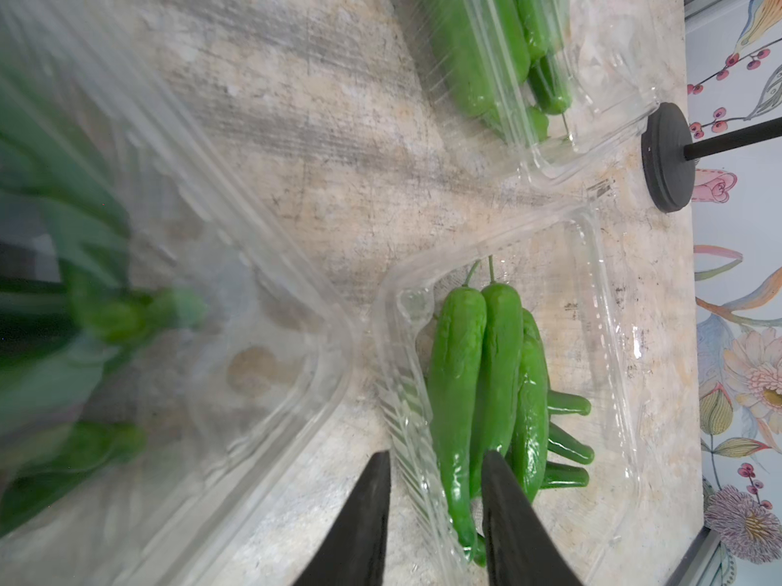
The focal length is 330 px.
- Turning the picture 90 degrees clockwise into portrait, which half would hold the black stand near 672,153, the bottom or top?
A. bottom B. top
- A
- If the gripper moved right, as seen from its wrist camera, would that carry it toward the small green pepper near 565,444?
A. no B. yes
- B
